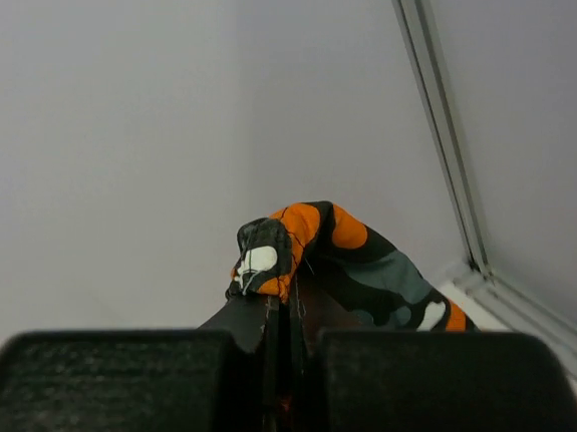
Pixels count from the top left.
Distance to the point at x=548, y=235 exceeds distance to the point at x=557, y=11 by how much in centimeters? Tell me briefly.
17.7 centimetres behind.

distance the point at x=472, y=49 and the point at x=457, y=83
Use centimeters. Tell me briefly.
They're about 5.7 centimetres apart.

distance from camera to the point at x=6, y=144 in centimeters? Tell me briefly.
Close to 38.2 centimetres.

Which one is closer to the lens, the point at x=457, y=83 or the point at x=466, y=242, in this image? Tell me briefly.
Pretty sure it's the point at x=457, y=83.

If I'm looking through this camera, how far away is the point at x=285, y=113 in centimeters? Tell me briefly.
Maybe 47.3 centimetres.

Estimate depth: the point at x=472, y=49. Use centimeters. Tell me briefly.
Somewhere near 42.4 centimetres.

